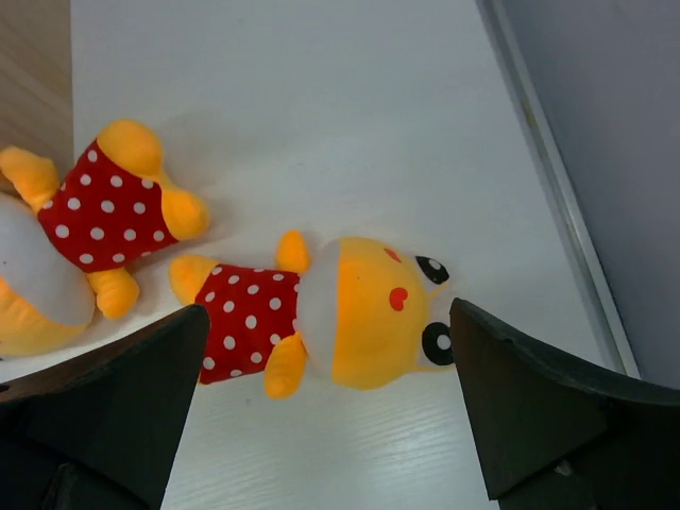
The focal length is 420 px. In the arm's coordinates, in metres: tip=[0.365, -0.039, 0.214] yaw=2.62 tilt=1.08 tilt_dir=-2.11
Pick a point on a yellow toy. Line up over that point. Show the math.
Yellow toy: at (117, 209)
Spot straight below the gripper: (329, 326)
Gap right in the image ≈ -0.145 m
Gap up in the image ≈ 0.080 m
Image right, in the arm's axes = (cos(yaw), sin(yaw)) = (cos(2.62), sin(2.62)) = (-0.867, 0.498)
Image up, in the arm's axes = (-sin(yaw), cos(yaw)) = (-0.498, -0.867)
Move = gap right × image right + gap up × image up = -0.145 × (-0.867, 0.498) + 0.080 × (-0.498, -0.867) = (0.086, -0.142) m
Goal = tip + move = (0.365, -0.039) + (0.086, -0.142) = (0.451, -0.181) m
Length of the move = √(0.086² + (-0.142)²) = 0.166 m
Lined up already (within 0.02 m)? 0.166 ≥ 0.02, so no
